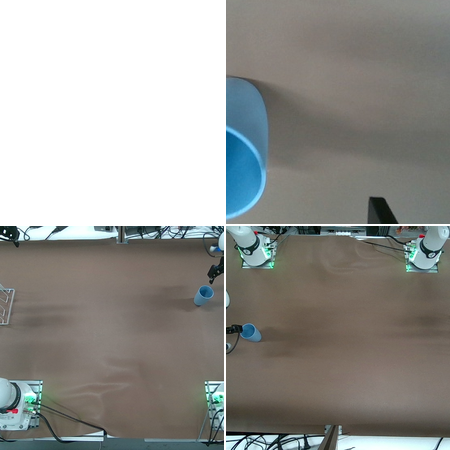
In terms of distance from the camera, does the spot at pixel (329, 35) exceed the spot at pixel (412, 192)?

no

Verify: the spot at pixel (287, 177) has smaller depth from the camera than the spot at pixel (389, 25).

no

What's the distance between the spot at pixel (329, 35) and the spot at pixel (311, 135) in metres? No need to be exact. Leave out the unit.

0.10

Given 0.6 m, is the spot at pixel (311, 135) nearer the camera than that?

yes

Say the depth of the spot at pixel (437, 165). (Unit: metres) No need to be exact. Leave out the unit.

0.33

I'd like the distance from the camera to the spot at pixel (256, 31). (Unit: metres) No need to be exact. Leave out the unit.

0.26

